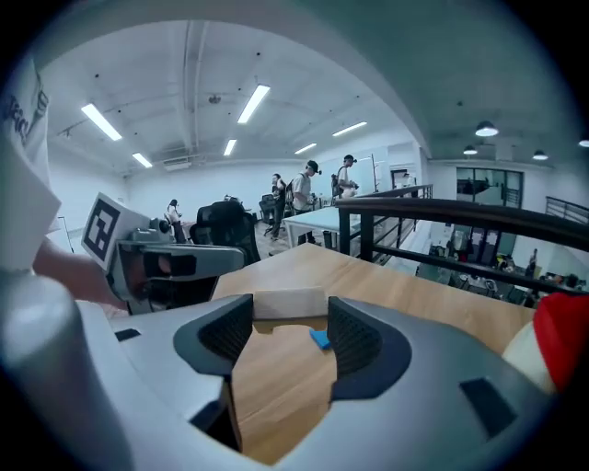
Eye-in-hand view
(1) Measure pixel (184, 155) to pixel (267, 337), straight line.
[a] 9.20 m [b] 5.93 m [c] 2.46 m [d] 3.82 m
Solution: b
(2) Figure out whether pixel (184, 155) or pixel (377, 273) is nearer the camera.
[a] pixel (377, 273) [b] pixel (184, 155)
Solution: a
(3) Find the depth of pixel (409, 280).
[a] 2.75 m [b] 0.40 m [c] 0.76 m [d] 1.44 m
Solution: b
